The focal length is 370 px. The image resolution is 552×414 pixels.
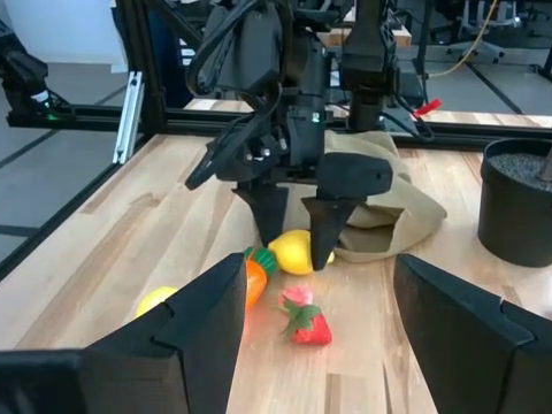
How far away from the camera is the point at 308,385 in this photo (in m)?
0.275

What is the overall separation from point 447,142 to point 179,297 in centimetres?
60.1

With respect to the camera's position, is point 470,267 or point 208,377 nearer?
point 208,377

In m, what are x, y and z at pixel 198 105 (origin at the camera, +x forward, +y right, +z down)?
(0.770, -0.157, -0.207)

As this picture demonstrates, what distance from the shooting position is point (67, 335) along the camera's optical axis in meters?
0.319

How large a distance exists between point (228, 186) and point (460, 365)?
45.1 cm

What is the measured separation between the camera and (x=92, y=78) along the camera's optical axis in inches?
144.98

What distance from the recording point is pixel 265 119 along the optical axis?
0.277 metres

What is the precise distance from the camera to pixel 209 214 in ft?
1.505

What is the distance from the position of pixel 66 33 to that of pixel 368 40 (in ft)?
14.232

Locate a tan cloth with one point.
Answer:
(390, 219)

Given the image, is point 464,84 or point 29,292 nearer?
point 29,292

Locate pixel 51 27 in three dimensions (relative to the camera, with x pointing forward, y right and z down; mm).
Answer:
(3898, -2286, -1835)

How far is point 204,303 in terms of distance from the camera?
7.5 cm

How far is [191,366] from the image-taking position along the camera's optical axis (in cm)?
6.3

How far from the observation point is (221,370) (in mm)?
81

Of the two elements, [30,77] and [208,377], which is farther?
[30,77]

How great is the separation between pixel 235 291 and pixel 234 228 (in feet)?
1.136
